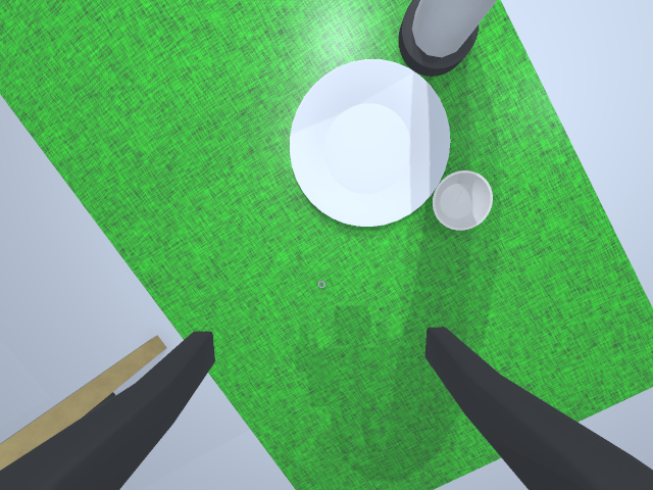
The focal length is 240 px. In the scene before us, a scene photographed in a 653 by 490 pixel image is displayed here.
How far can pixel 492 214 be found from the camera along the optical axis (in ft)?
1.083

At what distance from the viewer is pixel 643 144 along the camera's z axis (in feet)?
3.621

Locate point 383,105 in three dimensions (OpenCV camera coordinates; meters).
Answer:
(0.073, -0.181, 0.312)

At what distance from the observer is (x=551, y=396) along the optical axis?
1.197 feet

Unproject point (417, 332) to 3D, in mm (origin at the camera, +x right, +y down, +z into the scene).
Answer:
(136, 130, 358)

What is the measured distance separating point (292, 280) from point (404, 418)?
282 millimetres

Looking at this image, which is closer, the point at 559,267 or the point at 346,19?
the point at 346,19

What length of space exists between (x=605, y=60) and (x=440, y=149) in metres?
1.494

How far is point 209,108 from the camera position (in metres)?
0.324

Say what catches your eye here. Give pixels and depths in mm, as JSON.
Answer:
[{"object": "plate", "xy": [369, 142], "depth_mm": 319}, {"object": "bowl", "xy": [462, 200], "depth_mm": 325}]

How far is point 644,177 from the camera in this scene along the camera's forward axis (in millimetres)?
1123

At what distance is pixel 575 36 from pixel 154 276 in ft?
5.887

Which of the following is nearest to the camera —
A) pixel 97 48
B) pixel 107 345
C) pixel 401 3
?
pixel 401 3

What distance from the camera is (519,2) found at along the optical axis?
104.2cm

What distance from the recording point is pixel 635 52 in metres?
1.053

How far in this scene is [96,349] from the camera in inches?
53.61

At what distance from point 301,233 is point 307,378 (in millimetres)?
227

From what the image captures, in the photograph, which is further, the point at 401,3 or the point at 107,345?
the point at 107,345
